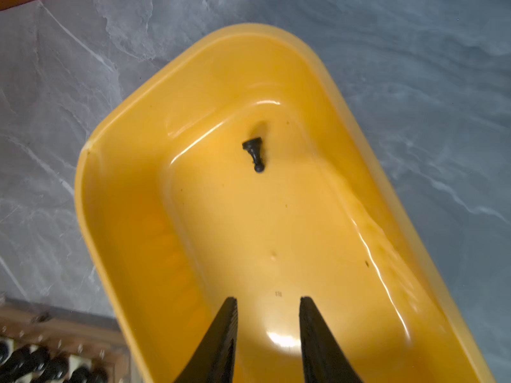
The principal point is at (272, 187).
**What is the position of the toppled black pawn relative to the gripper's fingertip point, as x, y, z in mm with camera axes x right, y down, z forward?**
(-9, -74, 74)

